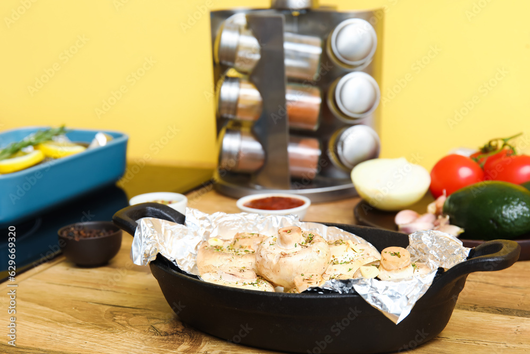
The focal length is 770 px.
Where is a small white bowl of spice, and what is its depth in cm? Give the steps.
Location: (275, 204)
Endpoints: (236, 203), (310, 205)
Size in the image = sqrt((310 - 236)^2 + (205 - 203)^2) = 74 px
Real size ≈ 6.6 cm
Distance from the camera = focal length * real size / size in the image = 770 * 6.6 / 74 = 68.7 cm
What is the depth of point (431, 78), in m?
0.816
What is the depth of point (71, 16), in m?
0.965
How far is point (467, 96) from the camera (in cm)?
80.9
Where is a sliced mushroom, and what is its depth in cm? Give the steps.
Location: (238, 279)
Endpoints: (201, 275), (273, 286)
Size in the image = sqrt((273 - 201)^2 + (286 - 275)^2) = 73 px
Real size ≈ 4.6 cm
Distance from the camera = focal length * real size / size in the image = 770 * 4.6 / 73 = 48.5 cm
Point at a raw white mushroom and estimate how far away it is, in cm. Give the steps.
Location: (291, 256)
Endpoints: (256, 264), (328, 247)
Size in the image = sqrt((328 - 256)^2 + (264 - 247)^2) = 74 px
Real size ≈ 4.7 cm
Distance from the camera = focal length * real size / size in the image = 770 * 4.7 / 74 = 48.9 cm
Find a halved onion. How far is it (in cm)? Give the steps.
Location: (390, 182)
Endpoints: (351, 179), (428, 186)
Size in the image = sqrt((428 - 351)^2 + (186 - 179)^2) = 77 px
Real size ≈ 6.9 cm
Distance from the camera = focal length * real size / size in the image = 770 * 6.9 / 77 = 69.0 cm
